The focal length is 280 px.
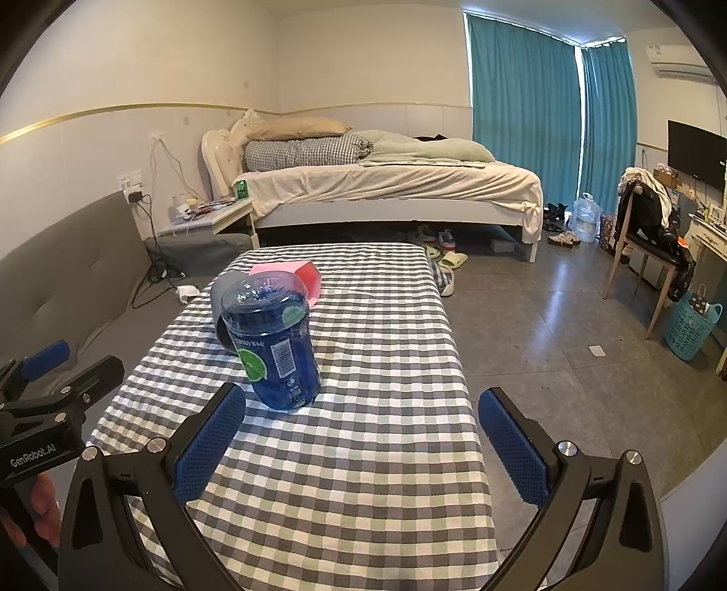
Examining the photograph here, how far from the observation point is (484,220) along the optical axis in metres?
1.508

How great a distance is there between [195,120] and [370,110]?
6.265 feet

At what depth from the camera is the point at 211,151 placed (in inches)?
54.39

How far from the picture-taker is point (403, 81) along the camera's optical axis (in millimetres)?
2273

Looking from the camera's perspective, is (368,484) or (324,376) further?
(324,376)

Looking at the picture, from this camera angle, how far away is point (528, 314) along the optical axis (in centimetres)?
116.6

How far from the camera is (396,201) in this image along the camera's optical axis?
1.512 m

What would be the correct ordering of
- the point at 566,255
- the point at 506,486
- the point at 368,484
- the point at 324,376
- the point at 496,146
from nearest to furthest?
1. the point at 368,484
2. the point at 324,376
3. the point at 506,486
4. the point at 566,255
5. the point at 496,146

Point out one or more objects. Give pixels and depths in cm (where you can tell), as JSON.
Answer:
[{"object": "blue bottle", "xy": [272, 345], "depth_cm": 19.6}, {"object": "grey cup", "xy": [220, 290]}]

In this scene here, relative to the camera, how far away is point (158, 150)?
1.021m

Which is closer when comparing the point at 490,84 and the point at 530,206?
the point at 530,206

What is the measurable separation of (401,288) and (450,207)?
1.295 m

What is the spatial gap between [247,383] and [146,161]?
4.749ft

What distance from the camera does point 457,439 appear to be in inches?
7.77

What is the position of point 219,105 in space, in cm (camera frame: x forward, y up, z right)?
(146.1, 146.1, -104.7)

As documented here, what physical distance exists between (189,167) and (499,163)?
2.135 meters

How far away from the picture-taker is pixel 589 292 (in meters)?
1.282

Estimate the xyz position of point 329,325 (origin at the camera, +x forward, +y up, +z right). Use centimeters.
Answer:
(34.0, -2.4, -4.1)
